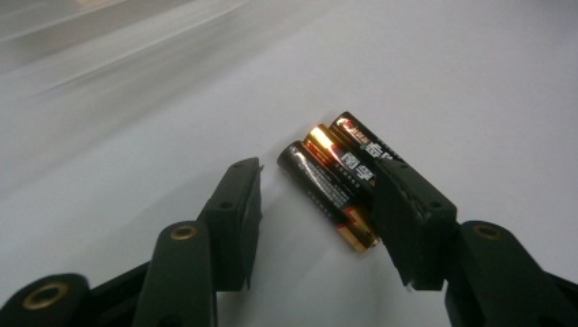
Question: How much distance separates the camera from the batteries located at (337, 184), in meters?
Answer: approx. 0.118 meters

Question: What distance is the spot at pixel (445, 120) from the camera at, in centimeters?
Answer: approx. 15.9 centimeters

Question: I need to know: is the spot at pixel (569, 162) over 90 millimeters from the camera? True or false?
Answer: true

